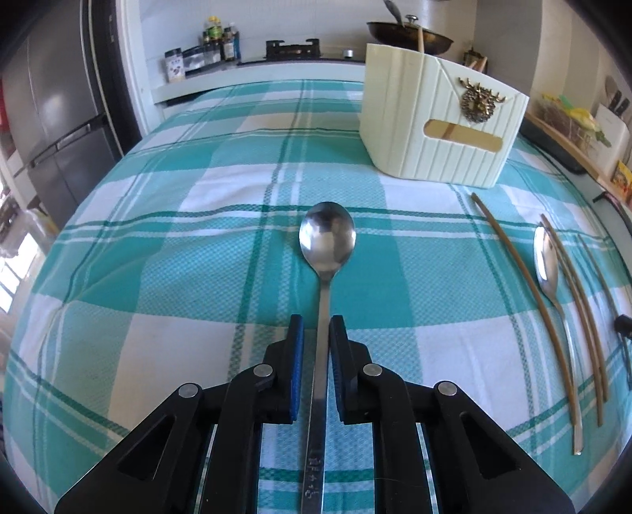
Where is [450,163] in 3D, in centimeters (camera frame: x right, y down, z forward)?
(13.2, -9.5, 19.5)

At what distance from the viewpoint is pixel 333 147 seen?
24.9cm

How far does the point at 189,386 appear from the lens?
0.207 ft

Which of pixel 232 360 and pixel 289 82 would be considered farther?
pixel 289 82

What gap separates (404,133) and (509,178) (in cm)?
20.2

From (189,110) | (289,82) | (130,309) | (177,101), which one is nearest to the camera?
(130,309)

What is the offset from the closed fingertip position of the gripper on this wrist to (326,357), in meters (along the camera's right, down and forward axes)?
(0.006, 0.011, -0.021)

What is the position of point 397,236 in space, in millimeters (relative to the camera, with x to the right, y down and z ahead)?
(60, -18, 167)

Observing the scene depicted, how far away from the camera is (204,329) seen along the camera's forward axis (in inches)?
4.81

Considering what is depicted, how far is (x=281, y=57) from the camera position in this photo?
569 millimetres

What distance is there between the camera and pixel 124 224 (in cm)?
17.7

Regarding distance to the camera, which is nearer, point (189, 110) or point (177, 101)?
point (189, 110)

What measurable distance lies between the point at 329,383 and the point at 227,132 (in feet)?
1.06

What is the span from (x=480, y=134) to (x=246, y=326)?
24.9cm

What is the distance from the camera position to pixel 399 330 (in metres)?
0.12

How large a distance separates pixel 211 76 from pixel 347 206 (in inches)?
23.84

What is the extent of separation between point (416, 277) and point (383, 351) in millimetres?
55

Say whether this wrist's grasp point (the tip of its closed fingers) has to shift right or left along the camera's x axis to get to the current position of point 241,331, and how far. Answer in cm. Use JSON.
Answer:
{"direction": "left", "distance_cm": 3.8}

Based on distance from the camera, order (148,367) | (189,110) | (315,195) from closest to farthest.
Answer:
(148,367)
(315,195)
(189,110)

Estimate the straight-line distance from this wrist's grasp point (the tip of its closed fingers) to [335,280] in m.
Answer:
0.03

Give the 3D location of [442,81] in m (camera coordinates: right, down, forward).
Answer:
(0.101, -0.142, 0.133)

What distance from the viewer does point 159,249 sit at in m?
0.16

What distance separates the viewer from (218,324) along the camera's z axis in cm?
12.5

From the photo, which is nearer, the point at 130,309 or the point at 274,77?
the point at 130,309

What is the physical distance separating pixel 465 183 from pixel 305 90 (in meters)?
0.41

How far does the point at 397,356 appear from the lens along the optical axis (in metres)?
0.12

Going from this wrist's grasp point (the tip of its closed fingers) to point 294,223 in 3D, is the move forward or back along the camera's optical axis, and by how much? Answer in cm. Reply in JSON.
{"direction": "forward", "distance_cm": 4.3}
